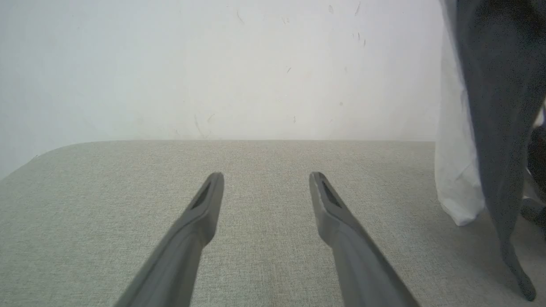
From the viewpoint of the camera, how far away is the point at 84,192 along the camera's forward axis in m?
0.288

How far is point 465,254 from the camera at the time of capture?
0.226 meters

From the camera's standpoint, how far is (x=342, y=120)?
2.065 feet

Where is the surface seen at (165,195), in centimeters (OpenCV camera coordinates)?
(-13.7, 5.4, 28.2)

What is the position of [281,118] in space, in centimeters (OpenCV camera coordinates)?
(2.2, -9.7, 60.9)

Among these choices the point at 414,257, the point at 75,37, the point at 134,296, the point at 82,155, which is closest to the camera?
the point at 134,296

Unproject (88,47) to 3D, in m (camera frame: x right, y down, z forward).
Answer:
(-0.410, -0.235, 0.469)

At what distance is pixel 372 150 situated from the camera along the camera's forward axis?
0.431m

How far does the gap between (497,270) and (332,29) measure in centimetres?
50.9

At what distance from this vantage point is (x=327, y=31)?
50.3 cm

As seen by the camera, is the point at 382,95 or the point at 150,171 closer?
the point at 150,171

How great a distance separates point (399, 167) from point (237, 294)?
1.037 ft

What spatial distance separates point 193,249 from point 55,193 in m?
0.344

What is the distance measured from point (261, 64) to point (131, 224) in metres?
0.429

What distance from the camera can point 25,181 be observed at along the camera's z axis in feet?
1.033

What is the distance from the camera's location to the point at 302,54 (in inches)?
20.67

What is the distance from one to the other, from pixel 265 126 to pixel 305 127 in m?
0.115

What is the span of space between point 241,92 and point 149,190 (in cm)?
34.8

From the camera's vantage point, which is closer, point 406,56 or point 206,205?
point 206,205

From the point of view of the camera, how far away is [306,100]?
0.589 meters

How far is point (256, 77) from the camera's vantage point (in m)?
0.543

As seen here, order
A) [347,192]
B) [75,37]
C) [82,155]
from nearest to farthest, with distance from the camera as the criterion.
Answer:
[347,192] → [82,155] → [75,37]

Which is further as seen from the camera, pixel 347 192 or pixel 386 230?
pixel 347 192
